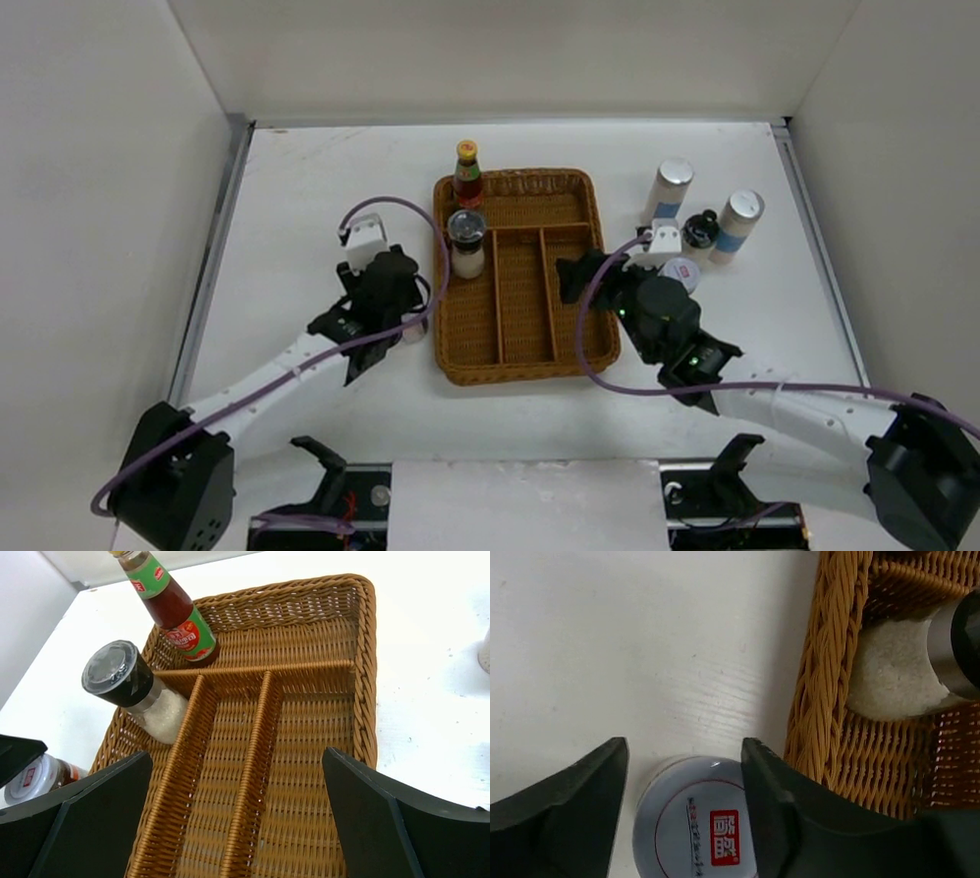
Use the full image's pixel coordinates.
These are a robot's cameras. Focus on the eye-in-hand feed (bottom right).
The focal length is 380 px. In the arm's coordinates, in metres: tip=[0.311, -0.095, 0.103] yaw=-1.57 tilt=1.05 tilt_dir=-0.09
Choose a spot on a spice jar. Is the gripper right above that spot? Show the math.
Spice jar: at (700, 849)
Spot straight below the gripper: (662, 755)
Error right in the picture ≈ 0.007 m
Error up in the picture ≈ -0.037 m
Picture right, in the arm's axes = (cos(yaw), sin(yaw)) = (cos(-1.57), sin(-1.57)) = (0.001, -1.000)
Picture up, in the arm's axes = (-sin(yaw), cos(yaw)) = (1.000, 0.001)
Move = error right × picture right + error up × picture up = 0.007 × (0.001, -1.000) + (-0.037) × (1.000, 0.001) = (-0.037, -0.007) m
Goal = tip + move = (0.311, -0.095) + (-0.037, -0.007) = (0.274, -0.102) m
Length of the move = √((-0.037)² + (-0.007)²) = 0.038 m
Lined up (within 0.02 m)? 0.038 ≥ 0.02, so no
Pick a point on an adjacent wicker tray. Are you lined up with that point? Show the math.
Adjacent wicker tray: at (822, 650)
Spot straight below the gripper: (662, 755)
Error right in the picture ≈ 0.085 m
Error up in the picture ≈ 0.058 m
Picture right, in the arm's axes = (cos(yaw), sin(yaw)) = (cos(-1.57), sin(-1.57)) = (0.001, -1.000)
Picture up, in the arm's axes = (-sin(yaw), cos(yaw)) = (1.000, 0.001)
Move = error right × picture right + error up × picture up = 0.085 × (0.001, -1.000) + 0.058 × (1.000, 0.001) = (0.058, -0.085) m
Goal = tip + move = (0.311, -0.095) + (0.058, -0.085) = (0.369, -0.180) m
Length of the move = √(0.058² + (-0.085)²) = 0.103 m
Lined up (within 0.02 m)? 0.103 ≥ 0.02, so no
